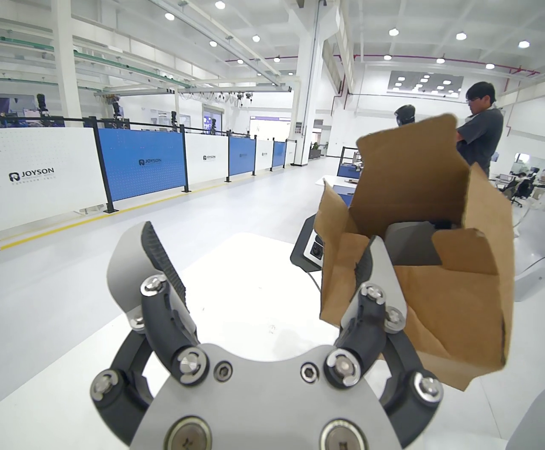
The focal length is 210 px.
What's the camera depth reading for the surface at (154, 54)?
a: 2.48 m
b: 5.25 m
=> b: 5.25 m
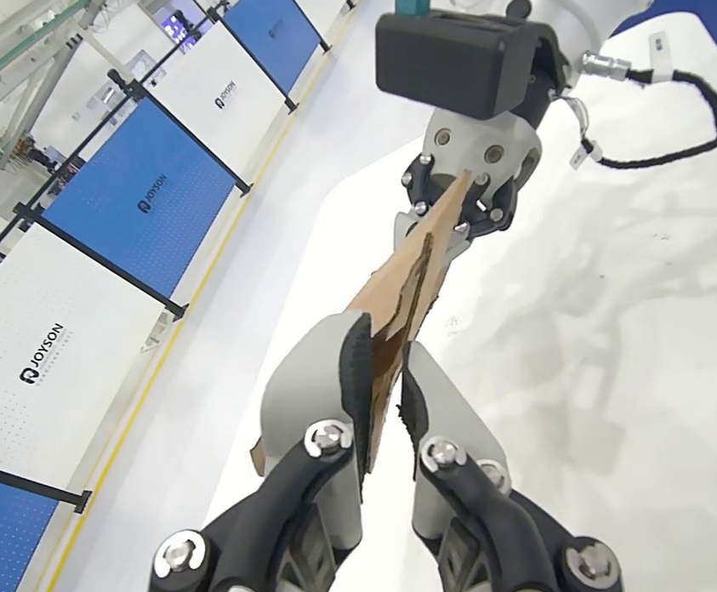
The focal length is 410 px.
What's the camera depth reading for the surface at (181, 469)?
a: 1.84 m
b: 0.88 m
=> a: 1.84 m
